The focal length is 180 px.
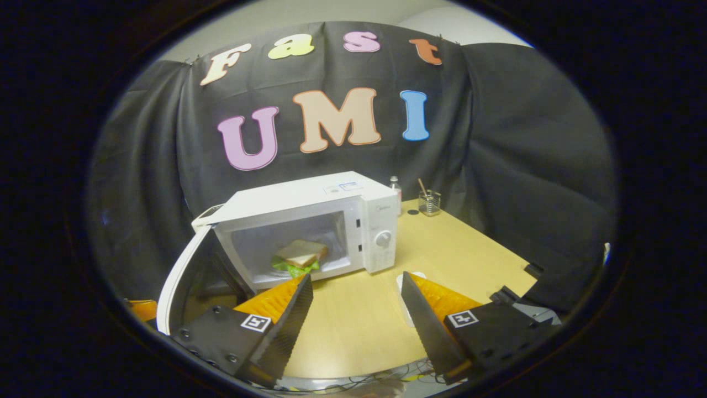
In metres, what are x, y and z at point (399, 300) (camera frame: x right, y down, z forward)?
(0.108, 0.264, 0.355)

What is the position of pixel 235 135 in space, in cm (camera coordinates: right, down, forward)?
(-51.3, -33.5, 58.7)

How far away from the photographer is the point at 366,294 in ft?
1.268

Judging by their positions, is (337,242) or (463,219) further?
(463,219)

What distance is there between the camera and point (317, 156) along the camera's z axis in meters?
0.719

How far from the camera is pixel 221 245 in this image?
291 millimetres

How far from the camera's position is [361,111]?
67.4 cm

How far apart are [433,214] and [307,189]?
0.574 meters

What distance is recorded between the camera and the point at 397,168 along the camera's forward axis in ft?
2.719

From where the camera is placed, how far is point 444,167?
0.879 metres

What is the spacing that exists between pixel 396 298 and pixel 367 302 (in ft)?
0.240

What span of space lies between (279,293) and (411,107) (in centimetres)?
91.0

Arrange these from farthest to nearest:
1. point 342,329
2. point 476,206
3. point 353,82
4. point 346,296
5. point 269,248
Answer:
point 476,206, point 353,82, point 269,248, point 346,296, point 342,329

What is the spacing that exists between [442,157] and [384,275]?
2.485ft

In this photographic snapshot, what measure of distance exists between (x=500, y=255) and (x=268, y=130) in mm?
1034

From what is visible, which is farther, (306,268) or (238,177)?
(238,177)

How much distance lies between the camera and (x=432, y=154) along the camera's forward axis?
82.4 centimetres

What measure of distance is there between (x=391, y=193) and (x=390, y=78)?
0.694 m

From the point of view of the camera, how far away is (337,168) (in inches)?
29.95

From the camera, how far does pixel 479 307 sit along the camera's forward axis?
62 mm

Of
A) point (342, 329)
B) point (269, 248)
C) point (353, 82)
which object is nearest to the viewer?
point (342, 329)

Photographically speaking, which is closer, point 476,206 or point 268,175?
point 268,175

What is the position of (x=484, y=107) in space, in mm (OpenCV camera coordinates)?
(762, -632, 659)
